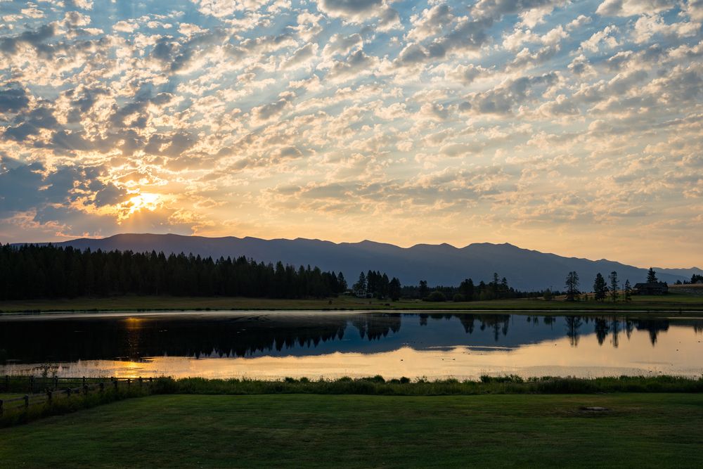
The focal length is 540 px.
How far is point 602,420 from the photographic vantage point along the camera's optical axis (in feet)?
73.6

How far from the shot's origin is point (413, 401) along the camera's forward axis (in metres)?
28.6

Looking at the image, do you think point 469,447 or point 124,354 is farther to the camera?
point 124,354

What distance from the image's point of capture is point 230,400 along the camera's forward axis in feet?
94.7

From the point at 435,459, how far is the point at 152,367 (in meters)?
39.3

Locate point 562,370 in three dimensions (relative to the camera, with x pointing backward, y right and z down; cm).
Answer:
(-4853, 1904, 1233)

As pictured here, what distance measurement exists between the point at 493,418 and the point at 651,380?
19.8m

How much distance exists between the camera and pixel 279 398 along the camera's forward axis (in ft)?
96.7

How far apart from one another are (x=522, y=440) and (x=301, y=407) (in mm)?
11283

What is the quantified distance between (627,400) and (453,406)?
937 centimetres

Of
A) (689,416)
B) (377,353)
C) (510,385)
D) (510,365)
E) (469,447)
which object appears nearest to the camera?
(469,447)

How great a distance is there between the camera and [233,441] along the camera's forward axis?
19703 millimetres

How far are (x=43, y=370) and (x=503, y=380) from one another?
1514 inches

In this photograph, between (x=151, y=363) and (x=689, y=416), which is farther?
(x=151, y=363)

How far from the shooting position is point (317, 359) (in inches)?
2200

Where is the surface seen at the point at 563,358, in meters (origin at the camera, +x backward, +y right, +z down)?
(-57.38, 22.65, 13.30)

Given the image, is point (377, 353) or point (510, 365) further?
point (377, 353)

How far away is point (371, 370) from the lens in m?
47.8

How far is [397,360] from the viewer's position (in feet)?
182

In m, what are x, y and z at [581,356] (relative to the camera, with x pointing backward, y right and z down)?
(-59.81, 25.65, 13.55)

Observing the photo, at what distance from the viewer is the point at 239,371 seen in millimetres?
47312

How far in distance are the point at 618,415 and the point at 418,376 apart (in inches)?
835

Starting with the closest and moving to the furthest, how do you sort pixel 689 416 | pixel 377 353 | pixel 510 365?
pixel 689 416
pixel 510 365
pixel 377 353
